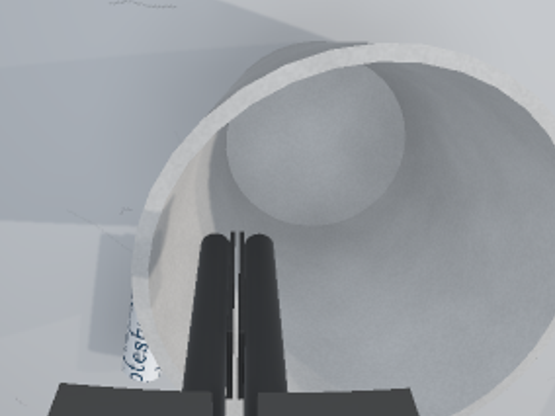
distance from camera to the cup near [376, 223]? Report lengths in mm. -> 186 millimeters
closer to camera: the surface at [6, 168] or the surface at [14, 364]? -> The surface at [6, 168]
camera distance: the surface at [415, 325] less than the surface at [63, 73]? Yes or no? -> Yes
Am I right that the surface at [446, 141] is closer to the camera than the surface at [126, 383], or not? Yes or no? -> Yes
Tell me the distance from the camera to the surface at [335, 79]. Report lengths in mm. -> 176 millimeters
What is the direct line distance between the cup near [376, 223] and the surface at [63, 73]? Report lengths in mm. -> 106 millimeters
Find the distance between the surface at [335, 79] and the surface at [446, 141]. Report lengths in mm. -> 40 millimeters
